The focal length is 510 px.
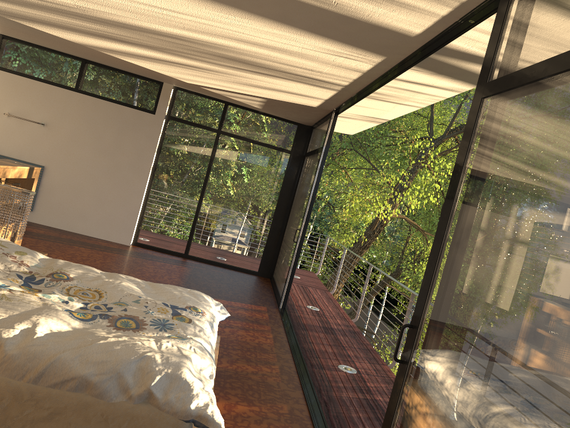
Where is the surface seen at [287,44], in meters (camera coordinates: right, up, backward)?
(0.02, 1.15, -3.43)

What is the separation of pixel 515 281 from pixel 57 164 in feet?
24.1

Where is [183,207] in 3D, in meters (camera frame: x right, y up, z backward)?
(-1.54, 0.09, -7.90)

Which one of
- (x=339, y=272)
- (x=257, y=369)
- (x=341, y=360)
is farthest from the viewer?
(x=339, y=272)

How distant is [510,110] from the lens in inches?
69.8

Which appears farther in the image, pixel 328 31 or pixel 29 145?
pixel 29 145

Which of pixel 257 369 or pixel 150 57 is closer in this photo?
pixel 257 369

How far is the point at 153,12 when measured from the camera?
10.2 feet

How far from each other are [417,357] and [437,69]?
2.32 metres

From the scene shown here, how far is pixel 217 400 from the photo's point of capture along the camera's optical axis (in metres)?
3.30

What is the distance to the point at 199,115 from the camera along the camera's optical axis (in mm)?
7825

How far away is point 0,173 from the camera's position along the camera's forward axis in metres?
4.50

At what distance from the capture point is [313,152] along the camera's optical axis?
22.6ft

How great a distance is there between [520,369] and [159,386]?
1.34 metres

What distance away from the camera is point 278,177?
799 centimetres

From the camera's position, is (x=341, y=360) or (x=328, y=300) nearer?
(x=341, y=360)

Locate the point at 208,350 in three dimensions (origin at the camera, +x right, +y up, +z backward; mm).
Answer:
(-378, -674, -2560)

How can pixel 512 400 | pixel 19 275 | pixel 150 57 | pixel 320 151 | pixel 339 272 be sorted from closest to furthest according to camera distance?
pixel 512 400
pixel 19 275
pixel 150 57
pixel 320 151
pixel 339 272

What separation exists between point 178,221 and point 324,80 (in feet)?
13.7

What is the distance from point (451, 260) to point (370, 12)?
141 centimetres

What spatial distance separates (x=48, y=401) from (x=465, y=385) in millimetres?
1498

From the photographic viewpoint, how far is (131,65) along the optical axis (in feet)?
17.3

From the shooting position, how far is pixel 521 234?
1.51 m
